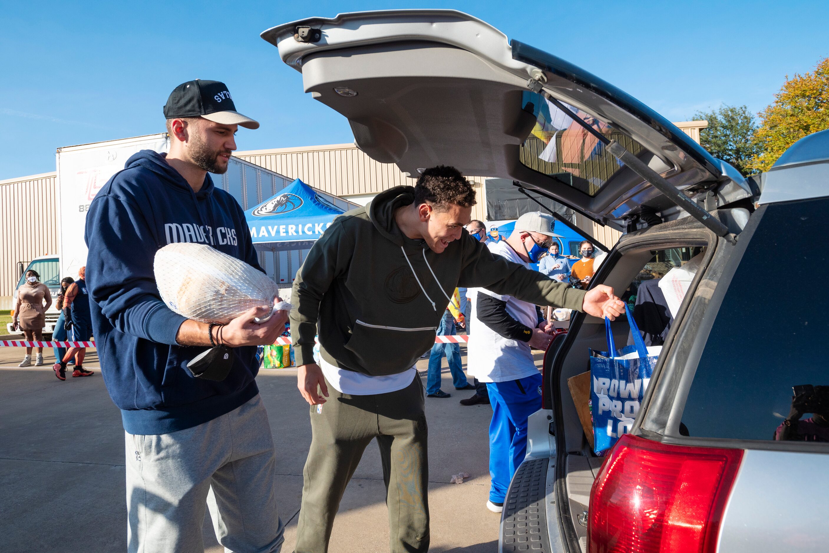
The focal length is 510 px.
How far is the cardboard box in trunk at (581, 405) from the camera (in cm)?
228.7
